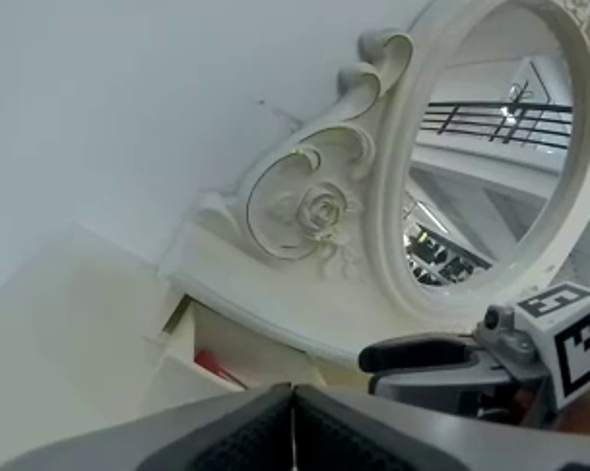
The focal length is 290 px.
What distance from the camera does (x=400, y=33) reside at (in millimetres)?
288

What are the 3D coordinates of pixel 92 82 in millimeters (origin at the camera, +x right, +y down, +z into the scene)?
(-230, -175, 271)

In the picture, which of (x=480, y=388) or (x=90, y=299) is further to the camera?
(x=90, y=299)

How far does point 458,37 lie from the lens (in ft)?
1.007

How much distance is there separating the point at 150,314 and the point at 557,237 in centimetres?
75.1

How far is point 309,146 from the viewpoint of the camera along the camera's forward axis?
0.328 meters

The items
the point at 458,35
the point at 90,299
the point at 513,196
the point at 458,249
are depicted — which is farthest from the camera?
the point at 458,249

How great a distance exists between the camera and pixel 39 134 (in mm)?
271

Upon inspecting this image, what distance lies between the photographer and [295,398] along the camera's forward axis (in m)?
0.102

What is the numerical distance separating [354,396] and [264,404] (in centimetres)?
3.2

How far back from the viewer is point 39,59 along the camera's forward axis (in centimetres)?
24.2

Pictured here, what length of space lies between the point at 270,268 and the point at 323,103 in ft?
0.722

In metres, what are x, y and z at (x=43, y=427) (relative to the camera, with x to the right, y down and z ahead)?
(-0.153, 0.118, 0.126)

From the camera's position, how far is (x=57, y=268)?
0.245 meters

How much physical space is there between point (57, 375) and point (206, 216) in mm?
215

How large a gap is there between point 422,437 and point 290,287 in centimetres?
32.2

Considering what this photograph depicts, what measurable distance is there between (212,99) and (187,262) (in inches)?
7.74

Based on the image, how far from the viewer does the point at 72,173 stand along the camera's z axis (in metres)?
0.298

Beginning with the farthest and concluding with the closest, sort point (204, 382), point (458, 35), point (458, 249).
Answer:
point (458, 249) → point (458, 35) → point (204, 382)

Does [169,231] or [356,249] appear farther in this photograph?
[356,249]

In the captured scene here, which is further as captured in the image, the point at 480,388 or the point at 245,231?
the point at 245,231

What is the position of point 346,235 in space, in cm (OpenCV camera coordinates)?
(6.8, 0.0, 38.5)

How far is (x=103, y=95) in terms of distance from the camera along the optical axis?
0.281m
